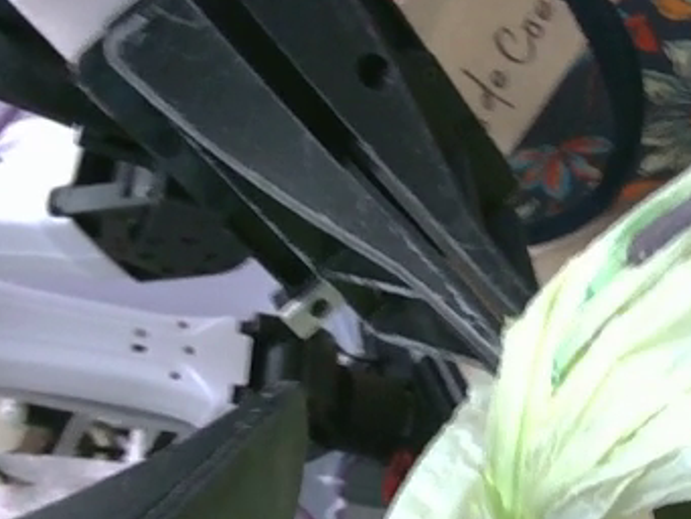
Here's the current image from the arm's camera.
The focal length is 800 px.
Which one is closer up, the spot at pixel (82, 319) or the spot at pixel (185, 471)?
A. the spot at pixel (185, 471)
B. the spot at pixel (82, 319)
Answer:
A.
Which one is closer up, the spot at pixel (594, 82) or the spot at pixel (430, 185)?
A. the spot at pixel (430, 185)
B. the spot at pixel (594, 82)
Answer:
A.
Which one is closer up, the spot at pixel (509, 305) or the spot at pixel (71, 242)?
A. the spot at pixel (509, 305)
B. the spot at pixel (71, 242)
Answer:
A.
How far off is the spot at pixel (683, 309) from whoever took this picture?
A. 105 mm
B. 51 mm
C. 25 mm
Answer:
A.
